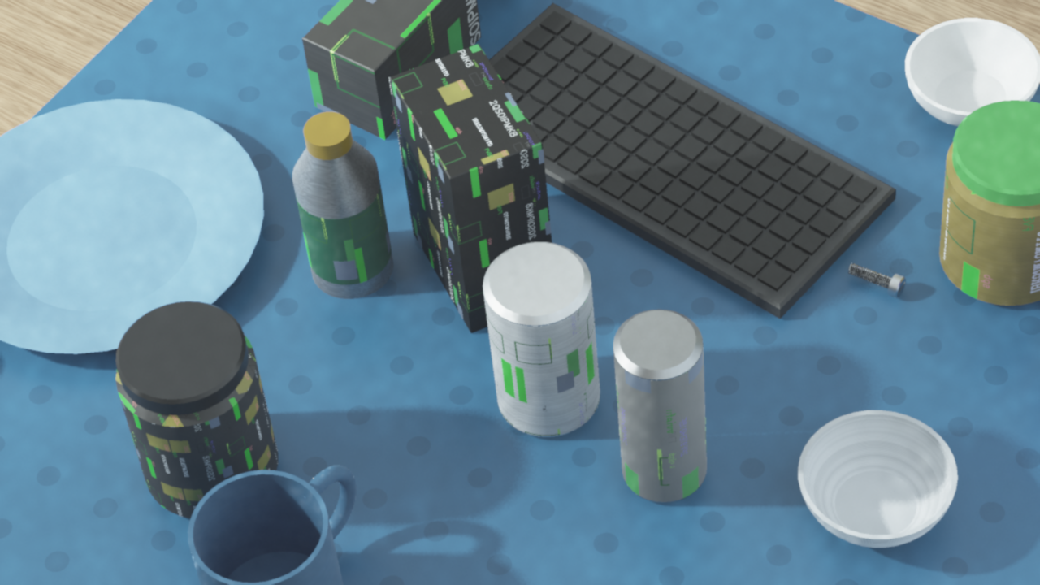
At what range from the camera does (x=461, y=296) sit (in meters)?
1.765

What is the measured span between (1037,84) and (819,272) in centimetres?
20.9

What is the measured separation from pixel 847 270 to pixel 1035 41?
1.089 meters

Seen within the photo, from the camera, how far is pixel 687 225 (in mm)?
1805

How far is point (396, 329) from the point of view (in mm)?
1788

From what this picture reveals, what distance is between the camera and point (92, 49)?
289.6cm

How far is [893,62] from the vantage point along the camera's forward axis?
190.9 cm

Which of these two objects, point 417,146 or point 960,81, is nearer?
point 417,146

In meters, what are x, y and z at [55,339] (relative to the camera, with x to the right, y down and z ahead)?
(-0.306, 0.031, 1.783)

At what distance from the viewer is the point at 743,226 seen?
1801 mm

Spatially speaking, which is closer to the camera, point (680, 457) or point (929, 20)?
point (680, 457)

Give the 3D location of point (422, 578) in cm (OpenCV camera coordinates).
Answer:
(-6.0, 17.6, 166.2)

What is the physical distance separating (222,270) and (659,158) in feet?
1.005

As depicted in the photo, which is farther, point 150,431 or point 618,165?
point 618,165

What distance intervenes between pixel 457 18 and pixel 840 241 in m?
0.325

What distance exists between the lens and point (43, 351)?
177.2cm

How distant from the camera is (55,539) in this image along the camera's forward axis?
5.578ft
